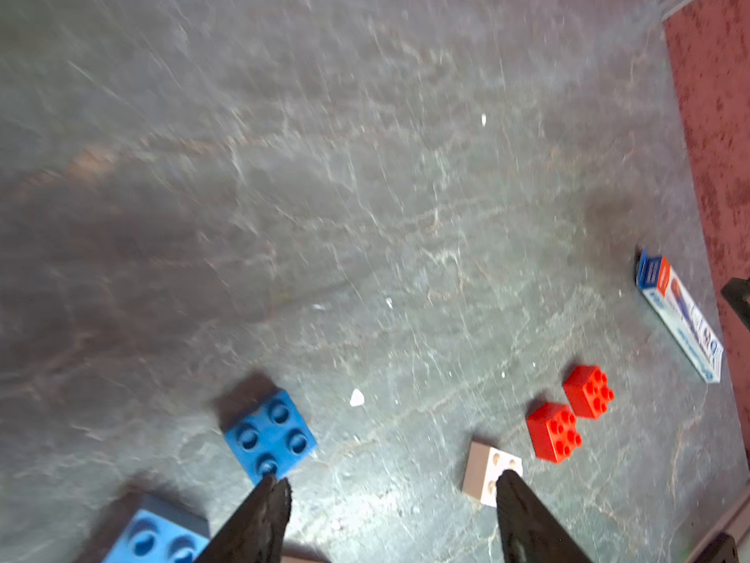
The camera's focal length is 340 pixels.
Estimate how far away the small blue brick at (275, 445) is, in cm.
15.8
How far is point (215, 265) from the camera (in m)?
0.17
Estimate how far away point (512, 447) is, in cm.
26.5
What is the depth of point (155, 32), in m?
0.17
